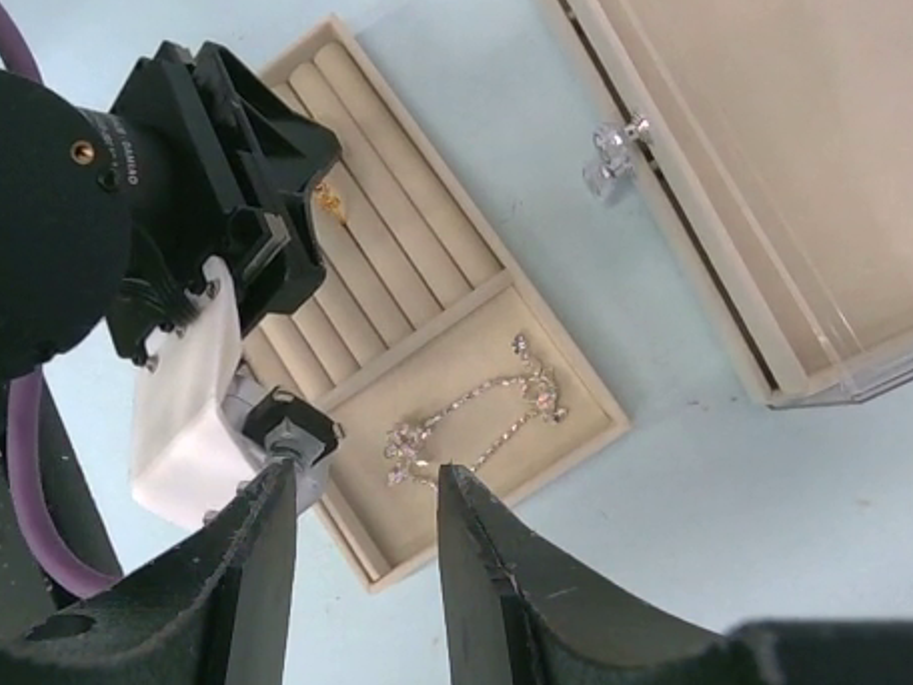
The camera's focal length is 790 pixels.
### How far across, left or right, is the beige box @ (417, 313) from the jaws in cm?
2.2 centimeters to the right.

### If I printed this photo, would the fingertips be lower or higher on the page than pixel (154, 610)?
Higher.

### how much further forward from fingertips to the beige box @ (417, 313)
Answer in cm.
Approx. 16.7 centimeters.

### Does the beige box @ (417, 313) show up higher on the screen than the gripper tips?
Yes.

